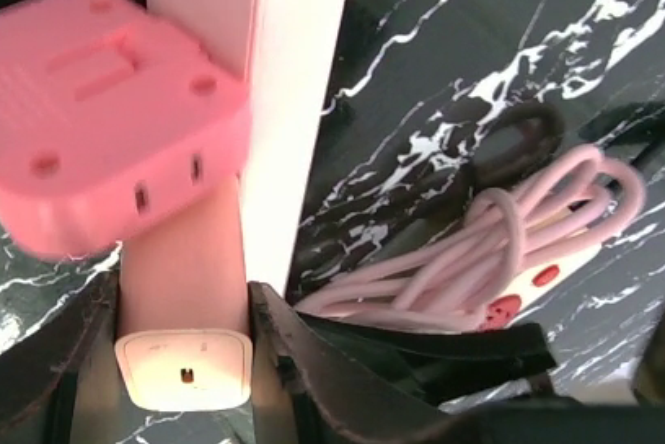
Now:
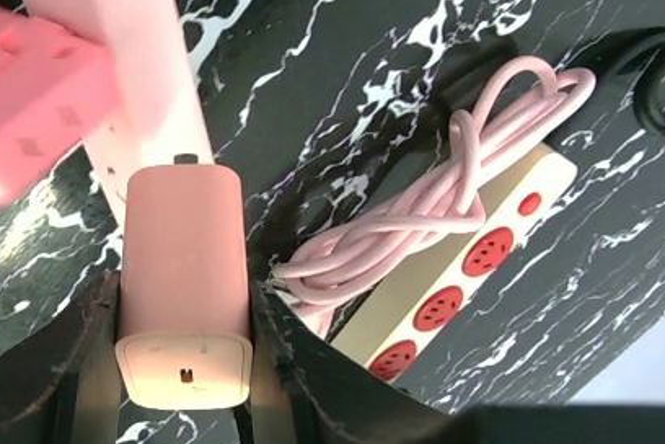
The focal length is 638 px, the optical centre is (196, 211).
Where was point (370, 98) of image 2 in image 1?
[414, 149]
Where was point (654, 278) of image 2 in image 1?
[622, 336]
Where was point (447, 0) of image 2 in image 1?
[523, 56]
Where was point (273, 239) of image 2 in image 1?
hidden
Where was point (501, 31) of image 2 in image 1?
[566, 95]
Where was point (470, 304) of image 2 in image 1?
hidden
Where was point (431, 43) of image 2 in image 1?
[492, 99]
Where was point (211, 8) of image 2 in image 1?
hidden
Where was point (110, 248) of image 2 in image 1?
hidden
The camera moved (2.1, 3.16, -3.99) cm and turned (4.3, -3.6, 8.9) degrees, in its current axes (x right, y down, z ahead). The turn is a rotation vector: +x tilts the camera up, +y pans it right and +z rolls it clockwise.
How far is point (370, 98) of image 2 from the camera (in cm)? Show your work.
Same point in image 1: (414, 149)
Lens distortion: small
With the camera's turn undone = (414, 149) rotated by (-4.3, 3.6, -8.9) degrees = (449, 159)
Parallax in x = 449 − 370 = 79 px
Pixels from centre = 449 − 196 = 253 px
Depth = (focal length × move right − pixels from centre × move ahead) ÷ parallax = (638 × 2.1 − 253 × (-3.99)) ÷ 79 = (1339.8 − (-1009.47)) ÷ 79 = 2349.27 ÷ 79 = 29.7 cm
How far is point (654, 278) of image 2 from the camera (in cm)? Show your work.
Same point in image 1: (622, 336)
Lens distortion: too large to triangulate
Estimated depth ≈ 60.9 cm
